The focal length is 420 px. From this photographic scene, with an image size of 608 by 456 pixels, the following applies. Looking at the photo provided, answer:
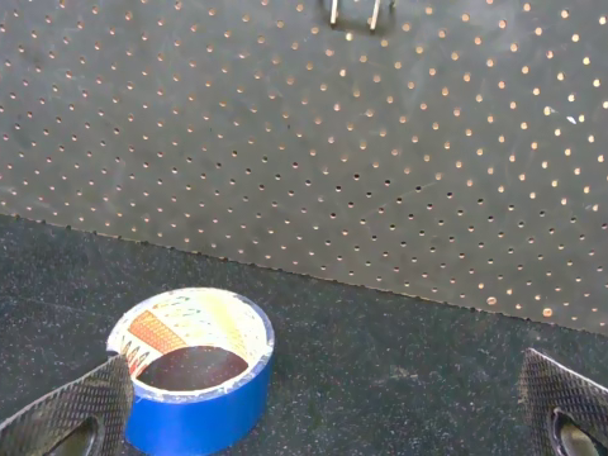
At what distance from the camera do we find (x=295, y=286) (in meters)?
0.371

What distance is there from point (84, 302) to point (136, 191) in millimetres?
106

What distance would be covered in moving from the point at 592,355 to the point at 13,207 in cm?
54.1

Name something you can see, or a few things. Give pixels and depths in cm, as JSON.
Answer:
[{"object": "tape", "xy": [191, 361], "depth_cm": 28.8}]

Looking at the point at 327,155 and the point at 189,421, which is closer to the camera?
the point at 189,421

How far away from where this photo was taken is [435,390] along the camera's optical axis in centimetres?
29.0

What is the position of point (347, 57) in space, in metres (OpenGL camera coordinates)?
(0.032, 0.125, -0.304)

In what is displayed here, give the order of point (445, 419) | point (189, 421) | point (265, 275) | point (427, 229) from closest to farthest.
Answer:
point (189, 421)
point (445, 419)
point (427, 229)
point (265, 275)

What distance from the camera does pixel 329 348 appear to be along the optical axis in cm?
31.3

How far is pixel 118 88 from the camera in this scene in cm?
34.2

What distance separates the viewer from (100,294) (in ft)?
1.097

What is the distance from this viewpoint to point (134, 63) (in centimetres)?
33.2

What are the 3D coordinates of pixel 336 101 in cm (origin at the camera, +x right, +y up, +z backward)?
(2.5, 9.6, -31.7)

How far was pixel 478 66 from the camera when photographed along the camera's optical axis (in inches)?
11.46

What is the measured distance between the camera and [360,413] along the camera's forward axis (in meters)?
0.267

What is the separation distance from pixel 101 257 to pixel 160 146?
11.2cm

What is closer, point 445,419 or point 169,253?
point 445,419

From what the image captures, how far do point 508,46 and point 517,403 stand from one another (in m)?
0.253
